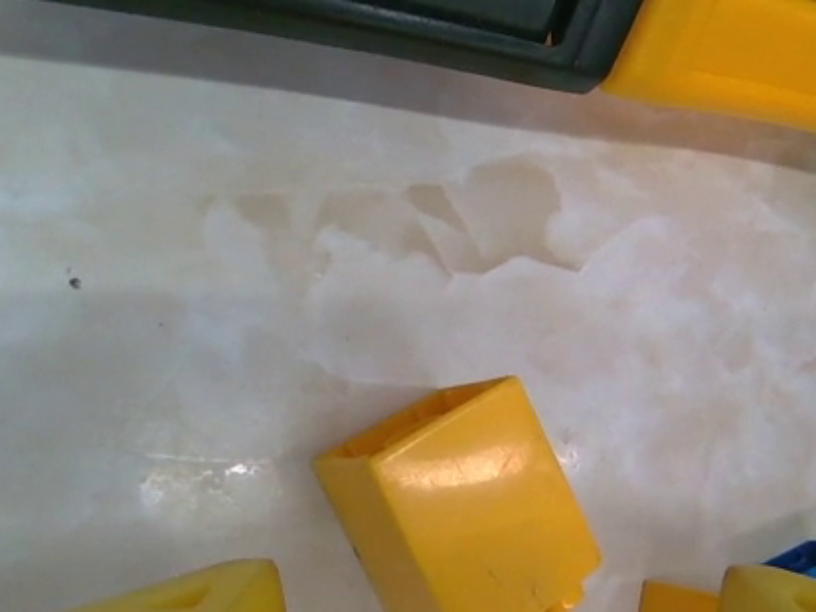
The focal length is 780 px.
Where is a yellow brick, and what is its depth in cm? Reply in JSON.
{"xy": [459, 518], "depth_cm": 12.8}
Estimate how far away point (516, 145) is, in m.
0.18
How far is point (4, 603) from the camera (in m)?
0.12
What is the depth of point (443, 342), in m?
0.17
